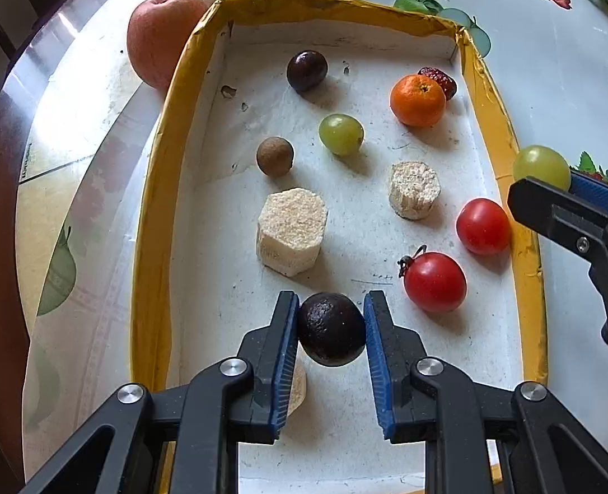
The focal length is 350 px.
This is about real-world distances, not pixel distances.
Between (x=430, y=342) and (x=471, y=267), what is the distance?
50mm

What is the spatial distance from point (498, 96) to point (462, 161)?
0.163 feet

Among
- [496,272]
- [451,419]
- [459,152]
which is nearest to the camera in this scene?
[451,419]

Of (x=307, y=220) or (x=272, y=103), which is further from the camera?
(x=272, y=103)

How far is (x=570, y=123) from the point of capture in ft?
0.717

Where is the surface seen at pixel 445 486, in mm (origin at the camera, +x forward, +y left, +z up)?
(47, -24, -44)

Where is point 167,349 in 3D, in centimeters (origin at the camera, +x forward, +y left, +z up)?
(15.0, 6.5, -4.9)

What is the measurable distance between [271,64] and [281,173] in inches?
3.69

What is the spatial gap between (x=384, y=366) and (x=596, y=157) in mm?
285

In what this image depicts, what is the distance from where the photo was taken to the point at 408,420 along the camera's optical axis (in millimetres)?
69

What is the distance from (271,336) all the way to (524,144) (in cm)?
23.1

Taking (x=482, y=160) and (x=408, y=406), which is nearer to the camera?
(x=408, y=406)

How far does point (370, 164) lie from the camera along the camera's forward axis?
0.203 meters

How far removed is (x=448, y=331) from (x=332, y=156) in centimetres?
12.3

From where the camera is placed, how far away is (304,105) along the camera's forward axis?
0.213 meters

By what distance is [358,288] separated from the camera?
181mm

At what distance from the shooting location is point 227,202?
19.4 cm

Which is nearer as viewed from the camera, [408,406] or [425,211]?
[408,406]

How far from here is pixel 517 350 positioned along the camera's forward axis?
6.26 inches

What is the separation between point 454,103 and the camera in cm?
21.6

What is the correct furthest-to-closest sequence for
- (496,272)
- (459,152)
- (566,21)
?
(566,21) → (459,152) → (496,272)

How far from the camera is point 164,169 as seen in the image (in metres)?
0.158

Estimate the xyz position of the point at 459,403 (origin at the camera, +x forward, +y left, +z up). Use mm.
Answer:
(66, -34, -36)
